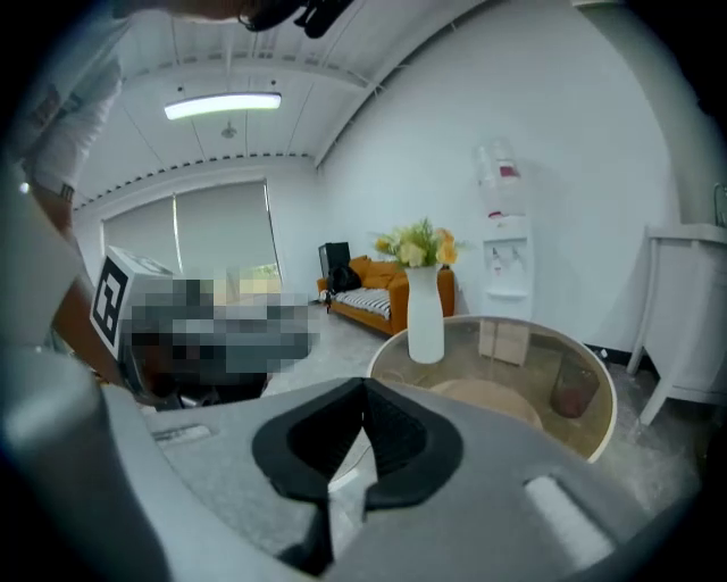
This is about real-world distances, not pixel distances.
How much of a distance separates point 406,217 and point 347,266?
2.921 ft

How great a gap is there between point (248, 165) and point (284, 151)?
0.69 meters

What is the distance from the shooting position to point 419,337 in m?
0.41

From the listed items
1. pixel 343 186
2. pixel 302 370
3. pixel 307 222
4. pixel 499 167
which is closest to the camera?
pixel 499 167

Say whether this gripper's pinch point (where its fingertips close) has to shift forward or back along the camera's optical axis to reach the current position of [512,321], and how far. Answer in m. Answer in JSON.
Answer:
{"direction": "forward", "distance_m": 0.402}

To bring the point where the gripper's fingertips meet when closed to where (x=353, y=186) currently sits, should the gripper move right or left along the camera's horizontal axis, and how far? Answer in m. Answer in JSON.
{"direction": "left", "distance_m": 0.155}

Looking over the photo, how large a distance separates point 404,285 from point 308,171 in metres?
3.25

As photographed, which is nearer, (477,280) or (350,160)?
(477,280)

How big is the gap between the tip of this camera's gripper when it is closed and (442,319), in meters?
0.35

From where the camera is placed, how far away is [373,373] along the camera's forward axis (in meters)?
0.41

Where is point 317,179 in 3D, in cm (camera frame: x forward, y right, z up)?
(298.4, -94.2, 223.7)

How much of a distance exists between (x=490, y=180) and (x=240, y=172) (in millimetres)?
3634

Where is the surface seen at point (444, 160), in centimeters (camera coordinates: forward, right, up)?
(115.4, 66.9, 109.6)

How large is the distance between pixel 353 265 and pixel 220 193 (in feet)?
9.00

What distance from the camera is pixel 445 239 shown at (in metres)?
0.29

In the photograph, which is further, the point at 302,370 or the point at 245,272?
the point at 245,272

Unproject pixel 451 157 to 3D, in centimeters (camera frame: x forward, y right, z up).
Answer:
(109.7, 70.6, 109.4)

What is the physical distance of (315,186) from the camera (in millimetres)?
2993

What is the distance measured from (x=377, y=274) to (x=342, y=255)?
107.4 cm

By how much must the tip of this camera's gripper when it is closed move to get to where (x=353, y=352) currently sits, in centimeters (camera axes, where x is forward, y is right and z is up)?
(127.8, -8.6, -46.2)

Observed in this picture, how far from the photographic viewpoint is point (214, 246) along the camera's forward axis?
2.35 m

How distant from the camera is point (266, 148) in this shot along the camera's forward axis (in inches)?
84.91

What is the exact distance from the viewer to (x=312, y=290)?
3.23 m

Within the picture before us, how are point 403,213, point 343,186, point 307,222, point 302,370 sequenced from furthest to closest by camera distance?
point 307,222
point 343,186
point 403,213
point 302,370

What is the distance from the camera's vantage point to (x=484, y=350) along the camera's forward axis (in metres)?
0.58

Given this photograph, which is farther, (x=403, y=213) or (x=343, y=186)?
(x=343, y=186)

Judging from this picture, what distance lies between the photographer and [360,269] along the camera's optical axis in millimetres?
2279
